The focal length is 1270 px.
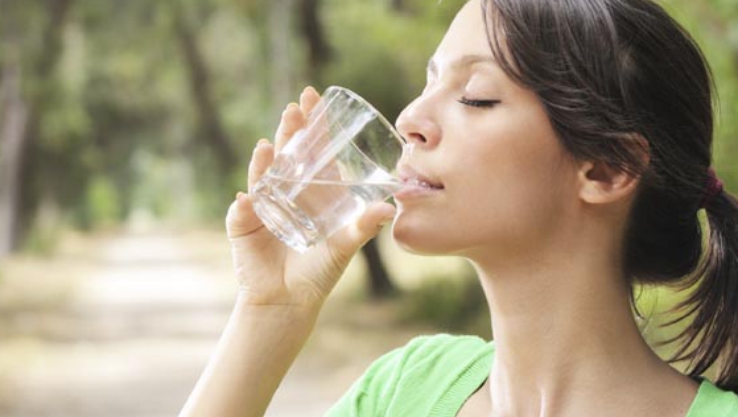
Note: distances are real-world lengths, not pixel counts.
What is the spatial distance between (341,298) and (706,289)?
34.4 feet

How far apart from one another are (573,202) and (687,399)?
0.85ft

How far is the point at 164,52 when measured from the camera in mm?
20006

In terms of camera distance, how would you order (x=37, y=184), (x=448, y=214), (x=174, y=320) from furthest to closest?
(x=37, y=184) → (x=174, y=320) → (x=448, y=214)

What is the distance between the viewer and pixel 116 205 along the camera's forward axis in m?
38.8

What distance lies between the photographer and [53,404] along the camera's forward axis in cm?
782

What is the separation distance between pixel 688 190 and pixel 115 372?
25.8 feet

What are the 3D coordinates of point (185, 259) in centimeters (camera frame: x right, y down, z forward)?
(-293, 81, 2037)

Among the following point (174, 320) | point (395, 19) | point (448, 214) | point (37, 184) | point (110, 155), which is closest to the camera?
point (448, 214)

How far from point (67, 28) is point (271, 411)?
429 inches

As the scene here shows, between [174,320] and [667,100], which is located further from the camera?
[174,320]

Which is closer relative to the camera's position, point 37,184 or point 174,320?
point 174,320

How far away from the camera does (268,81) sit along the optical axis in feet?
41.2

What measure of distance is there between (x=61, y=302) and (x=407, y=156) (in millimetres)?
11681

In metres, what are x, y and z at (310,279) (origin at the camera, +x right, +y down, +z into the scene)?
(-0.07, 0.09, 1.61)

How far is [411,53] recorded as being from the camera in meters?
9.04

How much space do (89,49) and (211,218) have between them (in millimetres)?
12011

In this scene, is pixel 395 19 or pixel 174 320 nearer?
pixel 395 19

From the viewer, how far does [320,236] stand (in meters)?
1.57

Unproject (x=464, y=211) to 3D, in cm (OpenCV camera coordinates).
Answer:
(11, 0, 143)

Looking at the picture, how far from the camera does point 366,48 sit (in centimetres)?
1010

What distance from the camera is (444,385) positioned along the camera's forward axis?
157 cm

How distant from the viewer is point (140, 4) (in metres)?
17.5
